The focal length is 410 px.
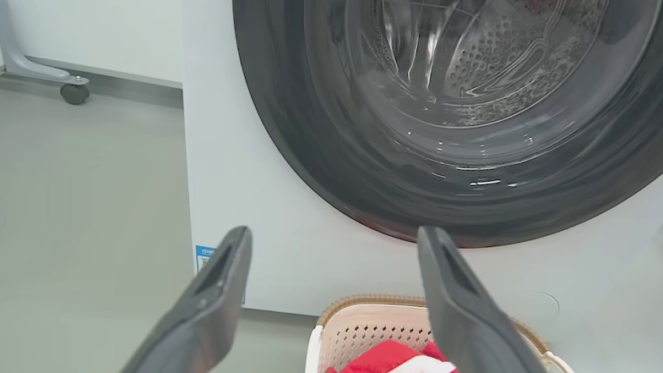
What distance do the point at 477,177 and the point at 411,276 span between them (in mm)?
172

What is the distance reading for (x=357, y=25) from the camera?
0.407 metres

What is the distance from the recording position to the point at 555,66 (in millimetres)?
458

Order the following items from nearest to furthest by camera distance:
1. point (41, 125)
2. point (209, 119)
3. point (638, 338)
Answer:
point (209, 119) → point (638, 338) → point (41, 125)

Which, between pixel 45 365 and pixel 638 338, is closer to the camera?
pixel 45 365

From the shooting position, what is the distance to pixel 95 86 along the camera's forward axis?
122.7 centimetres

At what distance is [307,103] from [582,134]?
30.5 cm

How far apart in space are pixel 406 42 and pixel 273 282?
0.354 meters

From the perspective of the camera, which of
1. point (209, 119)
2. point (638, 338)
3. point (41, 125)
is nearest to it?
point (209, 119)

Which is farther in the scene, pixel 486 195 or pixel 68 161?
pixel 68 161

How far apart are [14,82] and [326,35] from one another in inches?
47.74

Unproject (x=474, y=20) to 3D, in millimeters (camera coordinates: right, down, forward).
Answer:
(146, -169, 435)

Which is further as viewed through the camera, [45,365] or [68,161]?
[68,161]

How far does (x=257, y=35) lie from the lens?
0.384 metres

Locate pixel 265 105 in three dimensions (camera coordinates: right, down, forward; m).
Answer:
(-0.065, -0.079, 0.416)

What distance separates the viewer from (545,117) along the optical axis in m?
0.474

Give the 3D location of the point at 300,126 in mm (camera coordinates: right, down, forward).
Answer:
(-32, -60, 428)

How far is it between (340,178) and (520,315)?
37.3cm

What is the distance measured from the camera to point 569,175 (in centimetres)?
46.3

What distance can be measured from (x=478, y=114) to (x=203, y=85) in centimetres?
29.9

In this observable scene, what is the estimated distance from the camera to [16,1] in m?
1.104

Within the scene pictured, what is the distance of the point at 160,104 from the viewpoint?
1.226m

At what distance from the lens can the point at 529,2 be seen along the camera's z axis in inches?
16.72
